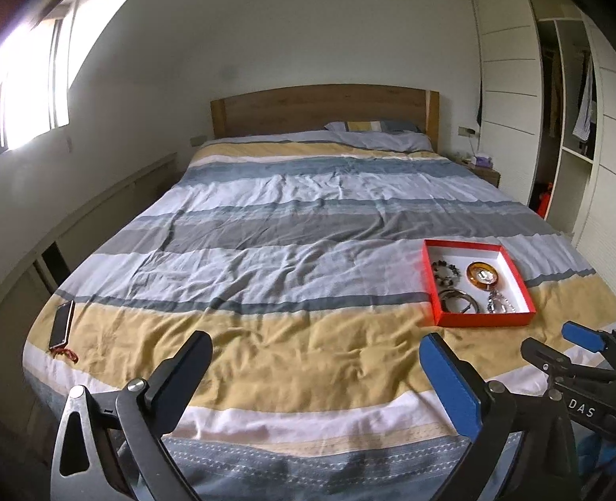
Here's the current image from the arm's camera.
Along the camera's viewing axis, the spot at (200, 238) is 25in out.
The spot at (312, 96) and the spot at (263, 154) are 27in apart.
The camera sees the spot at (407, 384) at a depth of 10in.
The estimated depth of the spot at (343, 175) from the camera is 40in.
